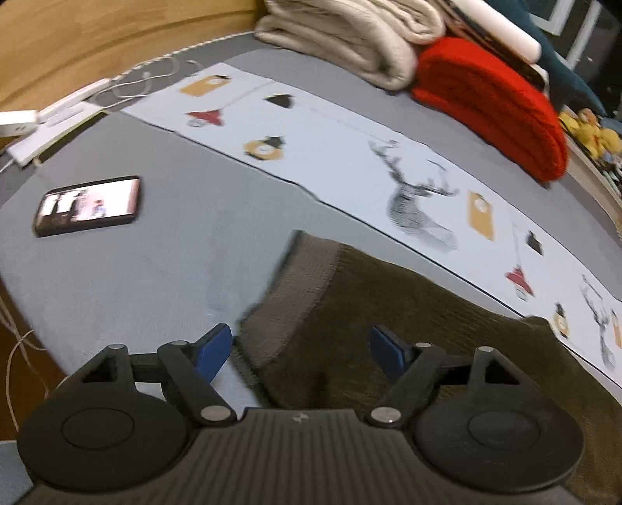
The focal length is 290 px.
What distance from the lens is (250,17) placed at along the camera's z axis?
73.7 cm

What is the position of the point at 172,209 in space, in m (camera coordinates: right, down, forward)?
(-0.158, -0.062, 0.325)

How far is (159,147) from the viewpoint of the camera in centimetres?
38.1

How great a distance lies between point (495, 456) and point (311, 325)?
19.4 centimetres

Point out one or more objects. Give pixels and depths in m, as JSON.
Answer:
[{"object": "grey bed", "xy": [156, 253], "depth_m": 0.289}, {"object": "deer", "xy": [412, 202], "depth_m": 0.431}]

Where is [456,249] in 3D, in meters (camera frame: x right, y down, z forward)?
(0.234, -0.016, 0.397)

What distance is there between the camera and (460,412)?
0.182 feet

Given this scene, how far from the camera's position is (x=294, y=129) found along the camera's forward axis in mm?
471

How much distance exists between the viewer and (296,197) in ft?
1.238

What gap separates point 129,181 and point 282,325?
0.285 meters

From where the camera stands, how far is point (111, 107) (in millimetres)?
413

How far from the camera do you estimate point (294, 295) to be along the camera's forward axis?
0.232 meters

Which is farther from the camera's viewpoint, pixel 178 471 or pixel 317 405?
pixel 317 405

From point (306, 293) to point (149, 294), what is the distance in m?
0.160

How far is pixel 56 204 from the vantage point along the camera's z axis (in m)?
0.278

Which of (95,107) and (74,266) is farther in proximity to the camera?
(95,107)

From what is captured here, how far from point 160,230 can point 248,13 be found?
914mm

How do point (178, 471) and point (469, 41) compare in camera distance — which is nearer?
point (178, 471)
